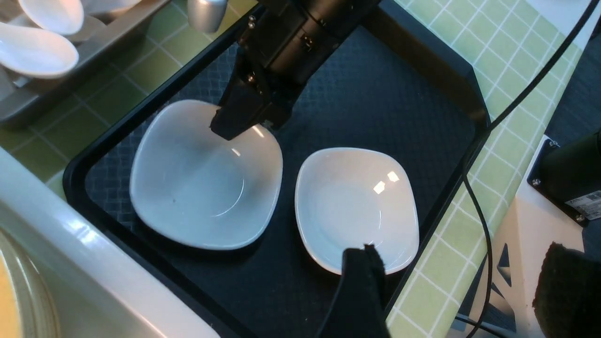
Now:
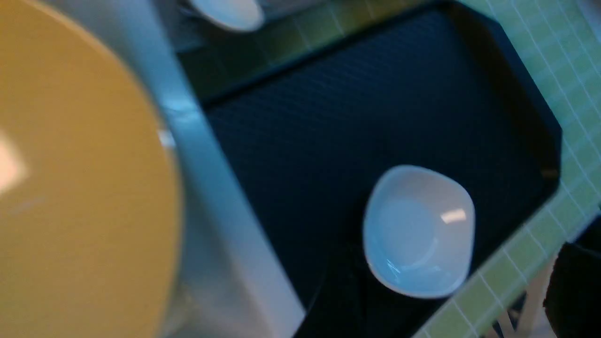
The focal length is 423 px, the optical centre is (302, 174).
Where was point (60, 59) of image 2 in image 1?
out of view
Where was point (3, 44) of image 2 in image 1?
out of view
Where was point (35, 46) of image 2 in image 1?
out of view
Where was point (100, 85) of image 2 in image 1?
out of view
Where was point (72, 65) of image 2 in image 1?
out of view
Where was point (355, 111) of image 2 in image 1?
hidden
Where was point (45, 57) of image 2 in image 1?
out of view
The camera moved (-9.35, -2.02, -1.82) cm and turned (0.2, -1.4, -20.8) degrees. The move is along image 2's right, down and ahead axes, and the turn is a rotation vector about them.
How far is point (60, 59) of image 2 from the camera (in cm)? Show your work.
Match in image 1: out of view, so can't triangulate
Depth ≈ 21.6 cm
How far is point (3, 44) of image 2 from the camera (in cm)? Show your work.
Match in image 1: out of view, so can't triangulate
Depth ≈ 20.4 cm
